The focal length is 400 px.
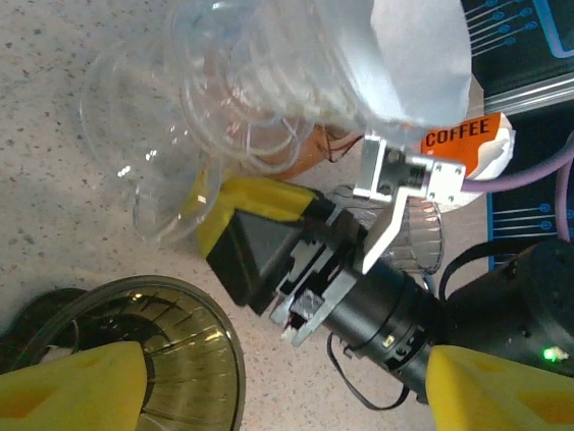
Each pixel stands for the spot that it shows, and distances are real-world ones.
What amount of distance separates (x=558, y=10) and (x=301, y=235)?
0.752 m

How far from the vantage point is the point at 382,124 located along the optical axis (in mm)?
143

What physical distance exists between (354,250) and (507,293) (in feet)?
0.249

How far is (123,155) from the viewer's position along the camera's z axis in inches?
9.83

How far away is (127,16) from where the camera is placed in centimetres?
26.3

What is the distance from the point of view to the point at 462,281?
660mm

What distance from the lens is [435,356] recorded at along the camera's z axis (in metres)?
0.089

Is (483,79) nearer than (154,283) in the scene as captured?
No

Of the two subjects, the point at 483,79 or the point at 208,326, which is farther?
the point at 483,79

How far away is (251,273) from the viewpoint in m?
0.217

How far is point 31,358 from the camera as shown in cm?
13.4

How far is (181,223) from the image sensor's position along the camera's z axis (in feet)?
0.875

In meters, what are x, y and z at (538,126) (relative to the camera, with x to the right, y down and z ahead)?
(0.540, -0.190, 0.856)

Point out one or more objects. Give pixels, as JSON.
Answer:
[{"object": "dark olive dripper", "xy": [147, 373]}, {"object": "white paper coffee filter", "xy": [412, 47]}, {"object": "clear plastic dripper", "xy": [249, 88]}]

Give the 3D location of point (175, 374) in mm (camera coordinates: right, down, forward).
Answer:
(-58, 83, 205)

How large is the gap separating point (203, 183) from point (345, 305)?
11.0 centimetres

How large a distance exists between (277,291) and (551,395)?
16.1 centimetres

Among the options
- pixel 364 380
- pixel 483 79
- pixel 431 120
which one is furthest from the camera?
pixel 483 79
